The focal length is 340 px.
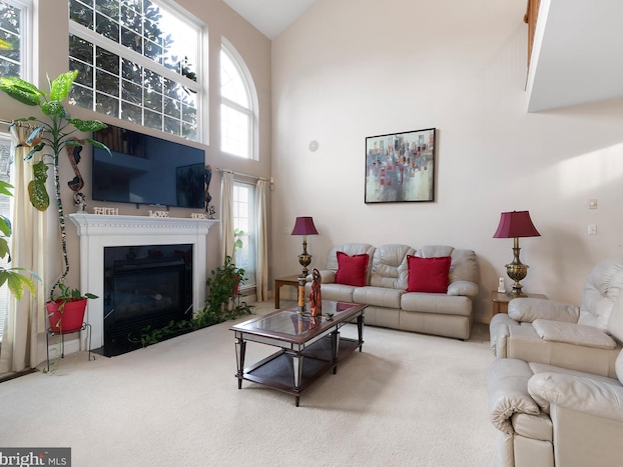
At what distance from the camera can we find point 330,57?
5381 mm

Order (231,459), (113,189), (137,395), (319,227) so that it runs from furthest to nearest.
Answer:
(319,227) > (113,189) > (137,395) > (231,459)

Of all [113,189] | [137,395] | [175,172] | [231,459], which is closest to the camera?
[231,459]

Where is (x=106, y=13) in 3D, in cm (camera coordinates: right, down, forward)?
(-219, -236, 366)

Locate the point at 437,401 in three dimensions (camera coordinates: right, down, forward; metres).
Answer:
(0.85, 1.14, 2.31)

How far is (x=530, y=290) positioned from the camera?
160 inches

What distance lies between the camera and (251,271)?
5518 mm

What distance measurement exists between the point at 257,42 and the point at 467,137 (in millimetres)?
3680

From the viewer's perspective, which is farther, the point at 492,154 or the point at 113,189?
the point at 492,154

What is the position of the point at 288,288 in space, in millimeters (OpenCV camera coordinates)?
(-374, 913, 5656)

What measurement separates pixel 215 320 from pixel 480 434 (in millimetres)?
3233

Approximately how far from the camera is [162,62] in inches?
167

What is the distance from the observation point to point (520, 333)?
2.09 m

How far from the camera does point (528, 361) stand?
2.02 m

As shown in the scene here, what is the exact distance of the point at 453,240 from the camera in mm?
4474

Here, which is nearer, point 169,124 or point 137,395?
point 137,395

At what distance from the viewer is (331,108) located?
17.6 feet

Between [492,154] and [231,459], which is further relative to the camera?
[492,154]

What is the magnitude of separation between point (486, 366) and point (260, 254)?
3.51 meters

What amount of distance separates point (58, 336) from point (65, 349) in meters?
0.14

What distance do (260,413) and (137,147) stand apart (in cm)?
303

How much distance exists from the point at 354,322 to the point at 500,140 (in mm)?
2914

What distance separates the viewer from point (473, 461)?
170 cm
